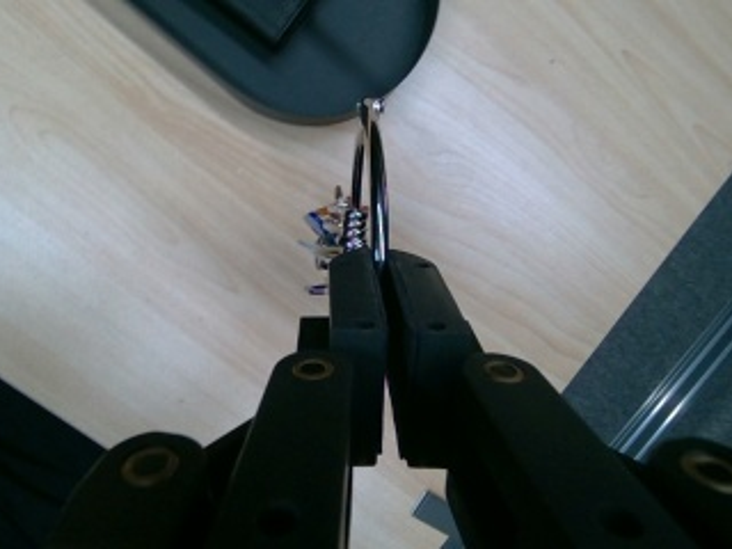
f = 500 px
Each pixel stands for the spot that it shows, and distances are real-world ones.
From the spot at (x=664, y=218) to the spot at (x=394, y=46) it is 0.230 m.
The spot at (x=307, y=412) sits 0.064 m from the camera.
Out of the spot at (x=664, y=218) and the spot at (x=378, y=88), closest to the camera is the spot at (x=378, y=88).
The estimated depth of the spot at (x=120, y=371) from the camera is 0.312 m.
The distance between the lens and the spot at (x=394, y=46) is 0.321 m.
